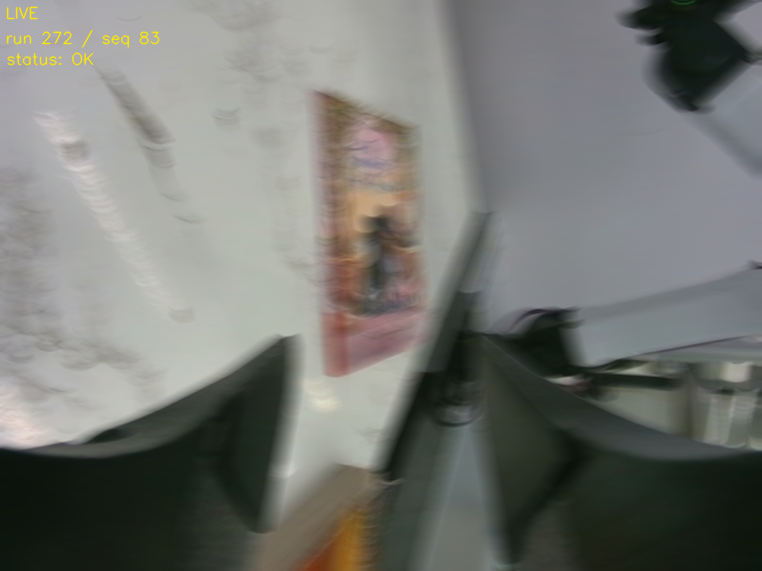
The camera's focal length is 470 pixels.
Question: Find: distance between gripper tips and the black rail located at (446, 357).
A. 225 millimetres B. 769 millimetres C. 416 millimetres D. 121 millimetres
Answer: C. 416 millimetres

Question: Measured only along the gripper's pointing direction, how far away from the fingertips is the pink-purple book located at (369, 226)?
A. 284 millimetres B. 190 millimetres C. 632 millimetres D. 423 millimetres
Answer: B. 190 millimetres

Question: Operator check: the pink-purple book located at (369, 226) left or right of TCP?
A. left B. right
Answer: A. left

